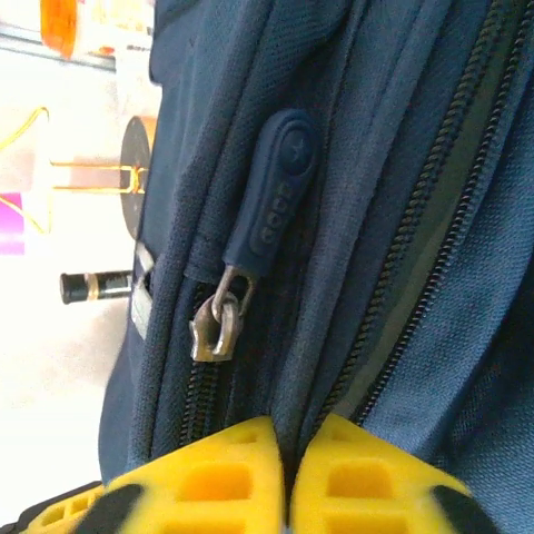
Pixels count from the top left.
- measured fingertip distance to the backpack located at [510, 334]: 0.058 meters.
